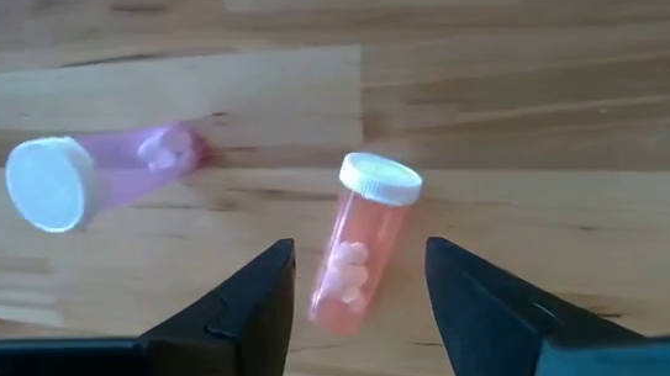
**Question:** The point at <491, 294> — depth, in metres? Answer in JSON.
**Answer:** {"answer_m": 0.074}

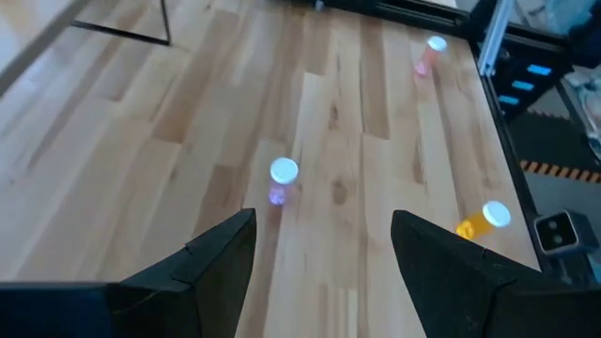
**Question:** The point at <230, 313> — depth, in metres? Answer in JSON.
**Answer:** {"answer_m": 0.077}

